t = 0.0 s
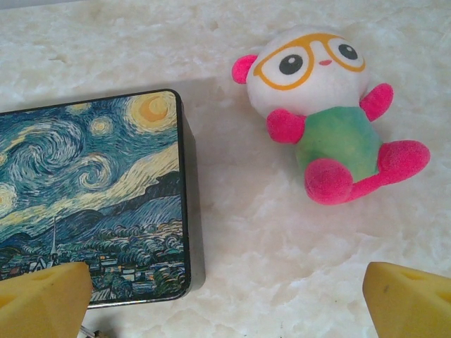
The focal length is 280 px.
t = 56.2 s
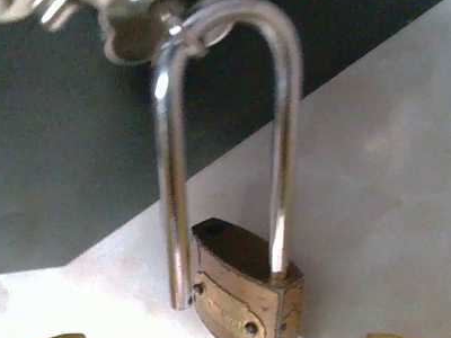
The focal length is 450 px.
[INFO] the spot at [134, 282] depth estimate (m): 0.139
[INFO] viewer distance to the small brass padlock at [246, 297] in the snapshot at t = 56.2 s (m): 0.094
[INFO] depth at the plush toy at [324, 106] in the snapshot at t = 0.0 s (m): 0.255
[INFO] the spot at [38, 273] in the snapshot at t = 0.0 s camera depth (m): 0.080
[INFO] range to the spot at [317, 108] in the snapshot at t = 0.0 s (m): 0.256
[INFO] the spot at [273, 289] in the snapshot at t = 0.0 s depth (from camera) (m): 0.266
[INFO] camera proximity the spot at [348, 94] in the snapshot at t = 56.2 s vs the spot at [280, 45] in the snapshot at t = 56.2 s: spot at [280, 45] in the snapshot at t = 56.2 s
